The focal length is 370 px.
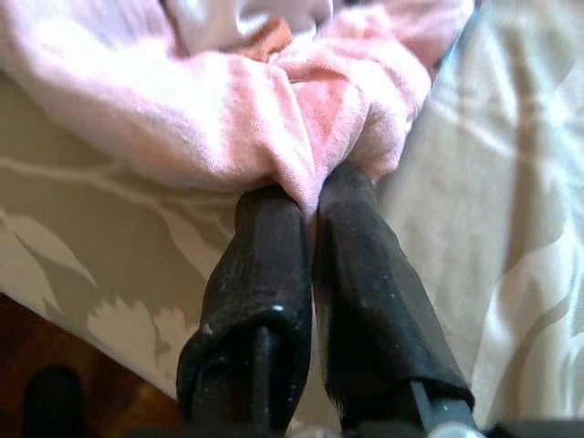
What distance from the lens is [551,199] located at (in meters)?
0.134

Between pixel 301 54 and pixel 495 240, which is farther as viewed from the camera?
pixel 495 240

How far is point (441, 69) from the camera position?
131 millimetres

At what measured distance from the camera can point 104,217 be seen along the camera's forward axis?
5.08 inches

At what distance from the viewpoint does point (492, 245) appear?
0.130 meters

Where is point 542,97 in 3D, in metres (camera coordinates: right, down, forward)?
(0.100, -0.047, 0.141)

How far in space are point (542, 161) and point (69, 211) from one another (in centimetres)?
17.8

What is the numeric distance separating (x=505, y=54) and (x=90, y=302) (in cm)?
19.2

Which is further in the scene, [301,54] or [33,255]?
[33,255]

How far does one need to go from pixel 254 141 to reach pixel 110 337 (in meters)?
0.119

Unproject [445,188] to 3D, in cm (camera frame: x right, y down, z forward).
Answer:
(5.7, -1.0, 13.1)

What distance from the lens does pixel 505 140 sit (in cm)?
13.7

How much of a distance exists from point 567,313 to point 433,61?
0.101 meters

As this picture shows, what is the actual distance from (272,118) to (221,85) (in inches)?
0.75

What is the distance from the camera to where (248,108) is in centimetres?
8.1

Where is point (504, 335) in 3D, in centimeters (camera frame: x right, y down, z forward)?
(7.5, 4.1, 12.6)

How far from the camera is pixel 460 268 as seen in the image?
0.421ft

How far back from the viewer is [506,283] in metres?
0.129

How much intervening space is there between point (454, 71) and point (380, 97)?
0.055m

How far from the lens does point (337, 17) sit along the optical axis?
4.45 inches

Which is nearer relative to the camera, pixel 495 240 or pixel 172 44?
pixel 172 44
